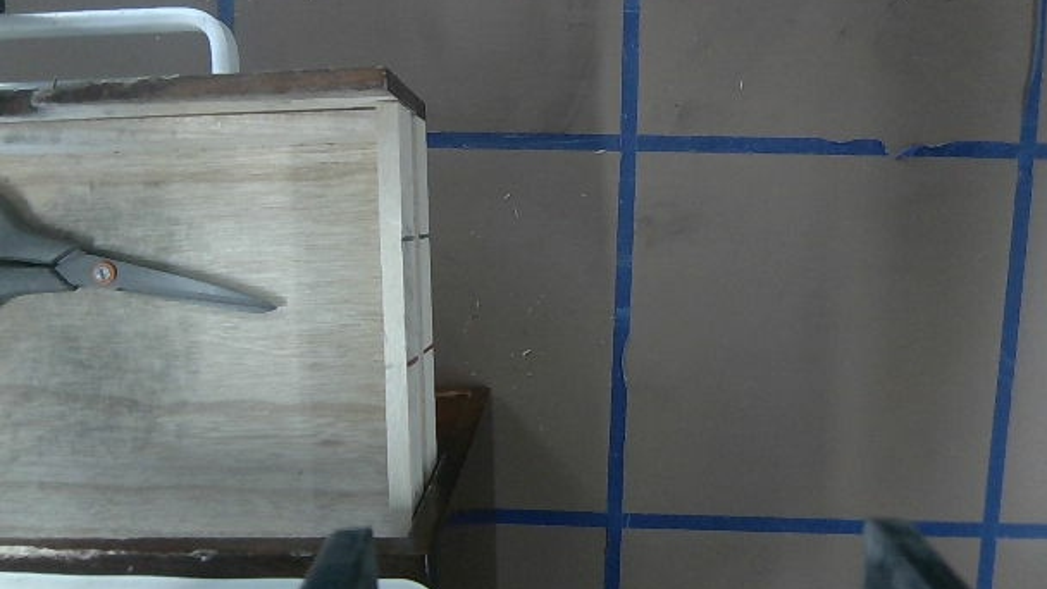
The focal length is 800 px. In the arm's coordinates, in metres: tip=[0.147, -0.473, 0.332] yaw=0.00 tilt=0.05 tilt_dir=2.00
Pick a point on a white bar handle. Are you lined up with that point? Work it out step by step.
White bar handle: pixel (128, 19)
Spot straight below the gripper: (590, 313)
Gap right in the picture ~ -0.197 m
Gap up in the picture ~ 0.150 m
Picture right, in the arm's axes = (cos(yaw), sin(yaw)) = (cos(0.00), sin(0.00)) = (1.000, 0.000)
Picture up, in the arm's axes = (-sin(yaw), cos(yaw)) = (0.000, 1.000)
Move = gap right * picture right + gap up * picture up = -0.197 * (1.000, 0.000) + 0.150 * (0.000, 1.000) = (-0.197, 0.150) m
New position = tip + move = (0.147, -0.473) + (-0.197, 0.150) = (-0.050, -0.323) m
Distance to move = sqrt((-0.197)**2 + 0.150**2) = 0.248 m
Lined up (within 0.02 m)? 0.248 >= 0.02, so no
